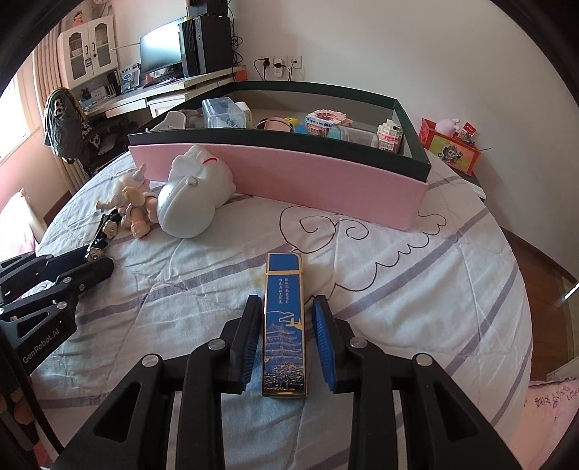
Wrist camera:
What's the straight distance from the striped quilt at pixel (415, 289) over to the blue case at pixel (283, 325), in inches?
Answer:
Around 3.4 in, point to point.
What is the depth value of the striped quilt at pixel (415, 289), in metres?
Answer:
0.122 m.
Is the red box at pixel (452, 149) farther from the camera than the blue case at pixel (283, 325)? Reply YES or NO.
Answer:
YES.
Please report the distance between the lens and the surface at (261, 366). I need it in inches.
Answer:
About 3.9 in.
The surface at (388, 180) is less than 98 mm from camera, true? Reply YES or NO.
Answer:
NO.
